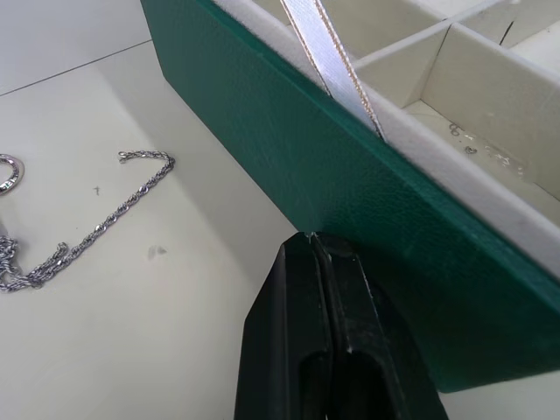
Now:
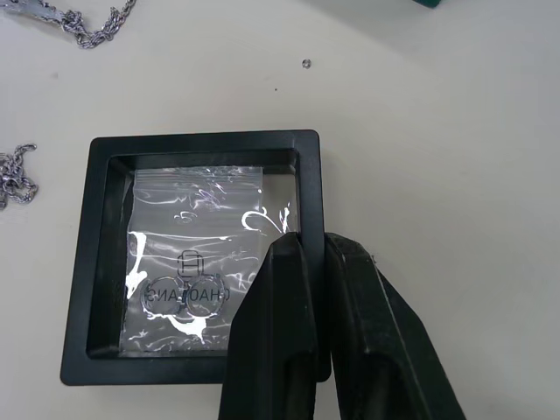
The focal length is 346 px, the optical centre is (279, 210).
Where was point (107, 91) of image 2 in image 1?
out of view
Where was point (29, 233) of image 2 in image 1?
out of view
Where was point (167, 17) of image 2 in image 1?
[119, 282]
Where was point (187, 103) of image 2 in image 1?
out of view
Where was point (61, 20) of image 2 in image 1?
out of view
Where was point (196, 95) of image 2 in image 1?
out of view
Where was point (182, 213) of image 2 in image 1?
out of view
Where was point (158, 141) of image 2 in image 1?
out of view
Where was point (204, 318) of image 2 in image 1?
out of view
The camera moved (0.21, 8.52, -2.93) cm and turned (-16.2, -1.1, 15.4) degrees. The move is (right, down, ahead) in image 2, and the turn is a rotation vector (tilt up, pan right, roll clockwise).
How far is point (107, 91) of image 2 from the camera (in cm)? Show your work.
Same point in image 1: out of view, so can't triangulate
Depth ≈ 13.6 cm
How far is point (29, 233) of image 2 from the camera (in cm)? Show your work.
Same point in image 1: out of view, so can't triangulate
Depth ≈ 12.2 cm
